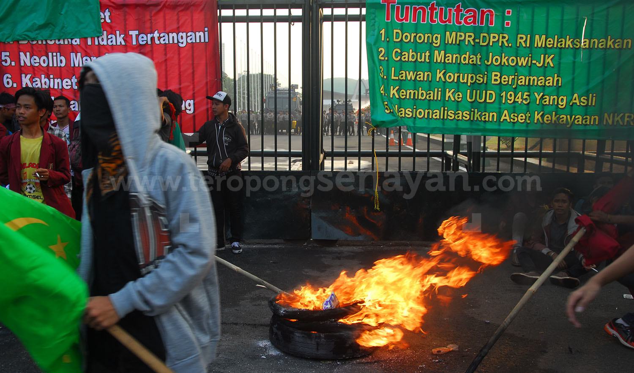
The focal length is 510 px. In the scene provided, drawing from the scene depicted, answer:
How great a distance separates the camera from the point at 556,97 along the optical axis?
20.9 feet

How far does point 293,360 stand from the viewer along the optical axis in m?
3.92

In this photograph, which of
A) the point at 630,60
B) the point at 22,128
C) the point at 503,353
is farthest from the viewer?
the point at 630,60

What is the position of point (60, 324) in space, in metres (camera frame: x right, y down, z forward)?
(-0.86, 0.46, 1.72)

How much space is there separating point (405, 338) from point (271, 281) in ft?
6.34

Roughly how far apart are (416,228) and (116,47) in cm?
466

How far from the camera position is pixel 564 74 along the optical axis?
6332 mm

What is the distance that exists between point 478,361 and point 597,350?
4.38 ft

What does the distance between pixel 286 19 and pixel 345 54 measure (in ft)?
2.98

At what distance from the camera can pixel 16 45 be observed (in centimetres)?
683

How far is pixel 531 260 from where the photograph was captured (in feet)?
20.2

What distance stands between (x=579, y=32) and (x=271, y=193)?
4351 mm

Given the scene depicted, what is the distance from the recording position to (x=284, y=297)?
4156 millimetres

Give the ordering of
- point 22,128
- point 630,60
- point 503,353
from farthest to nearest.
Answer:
point 630,60, point 22,128, point 503,353

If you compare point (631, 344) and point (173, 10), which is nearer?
point (631, 344)

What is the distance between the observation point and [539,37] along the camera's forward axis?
20.6 feet

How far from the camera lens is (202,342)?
193 centimetres

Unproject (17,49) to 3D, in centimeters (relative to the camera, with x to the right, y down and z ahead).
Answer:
(-399, -182, 684)

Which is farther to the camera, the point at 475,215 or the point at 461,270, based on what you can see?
the point at 475,215

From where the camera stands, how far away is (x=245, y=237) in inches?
281

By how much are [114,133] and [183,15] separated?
538 cm

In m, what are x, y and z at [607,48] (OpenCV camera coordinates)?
(3.54, -1.69, 6.29)

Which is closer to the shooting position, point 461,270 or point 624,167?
point 461,270
